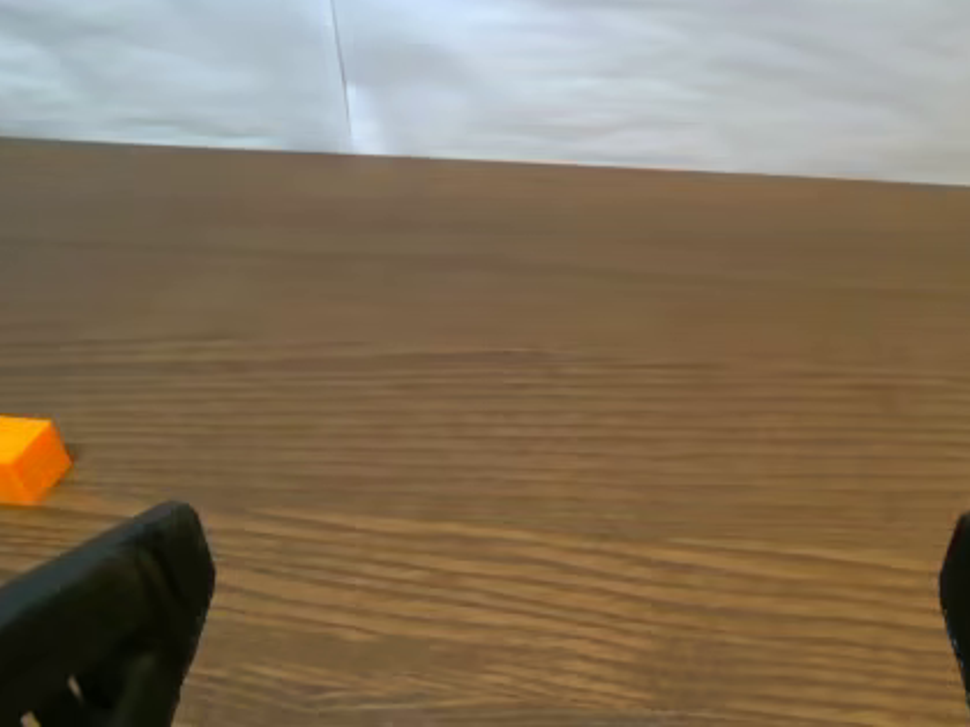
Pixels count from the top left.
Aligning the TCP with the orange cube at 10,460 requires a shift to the left.
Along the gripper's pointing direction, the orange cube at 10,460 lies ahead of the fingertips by 16.8 cm.
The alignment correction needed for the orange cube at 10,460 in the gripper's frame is 23.7 cm to the left and 12.5 cm down.
